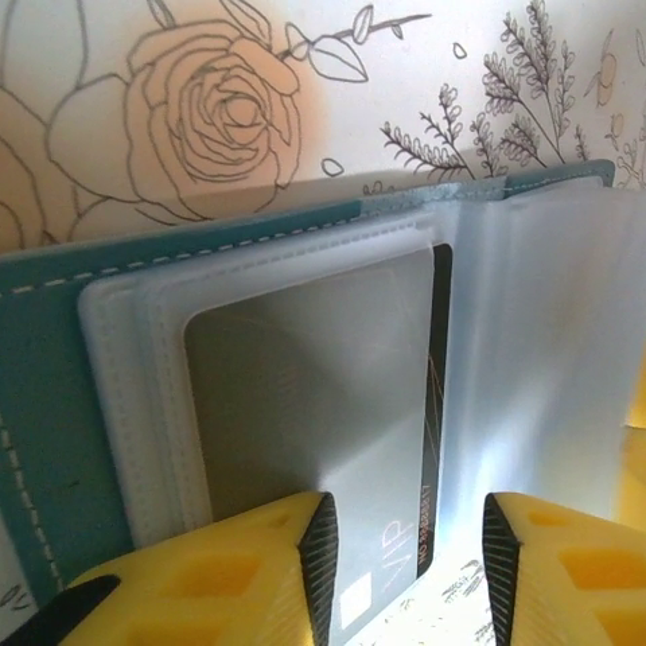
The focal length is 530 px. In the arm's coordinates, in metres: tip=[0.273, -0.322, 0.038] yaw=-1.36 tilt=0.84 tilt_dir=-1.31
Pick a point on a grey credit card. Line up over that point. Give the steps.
Grey credit card: pixel (322, 390)
Going straight down, the gripper lands at: (364, 486)
Offset right in the image ≈ -0.007 m
Offset up in the image ≈ 0.024 m
Image right, in the arm's axes = (cos(yaw), sin(yaw)) = (cos(-1.36), sin(-1.36)) = (0.209, -0.978)
Image up, in the arm's axes = (-sin(yaw), cos(yaw)) = (0.978, 0.209)
Move = offset right × image right + offset up × image up = -0.007 × (0.209, -0.978) + 0.024 × (0.978, 0.209) = (0.022, 0.012) m
New position = tip + move = (0.273, -0.322) + (0.022, 0.012) = (0.295, -0.310) m
Distance to move = √(0.022² + 0.012²) = 0.025 m
Lined up before moving (within 0.02 m)? 0.025 ≥ 0.02, so no
